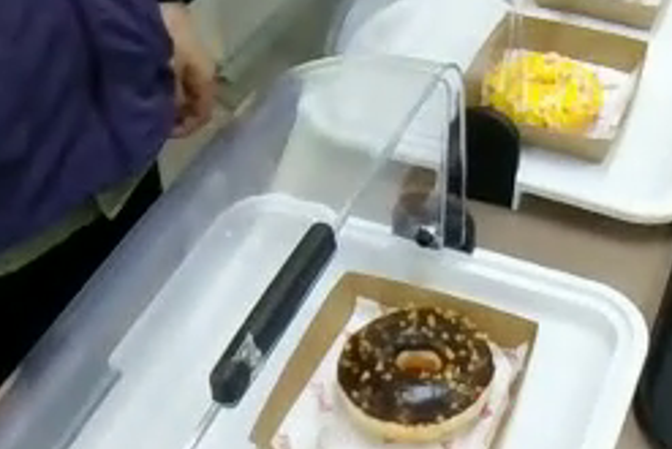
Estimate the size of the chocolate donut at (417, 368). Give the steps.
True size ≈ 9.1 cm
Edge pixels: (338, 374), (493, 374)
Size in pixels = 493 − 338 = 155 px
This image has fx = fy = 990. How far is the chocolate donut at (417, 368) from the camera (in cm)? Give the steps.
Depth = focal length × true size ÷ size in pixels = 990 × 9.1 ÷ 155 = 58.1 cm
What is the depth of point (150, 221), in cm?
61.6
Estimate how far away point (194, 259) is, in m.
0.643
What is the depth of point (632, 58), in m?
0.806
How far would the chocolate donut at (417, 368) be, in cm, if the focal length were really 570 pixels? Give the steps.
Depth = focal length × true size ÷ size in pixels = 570 × 9.1 ÷ 155 = 33.5 cm
